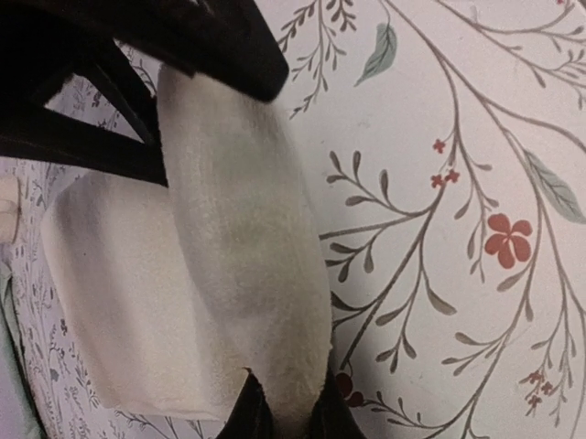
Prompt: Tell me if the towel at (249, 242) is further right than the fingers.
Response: no

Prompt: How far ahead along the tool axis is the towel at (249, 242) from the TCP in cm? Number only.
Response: 0.8

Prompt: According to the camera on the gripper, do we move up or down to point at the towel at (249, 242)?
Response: up

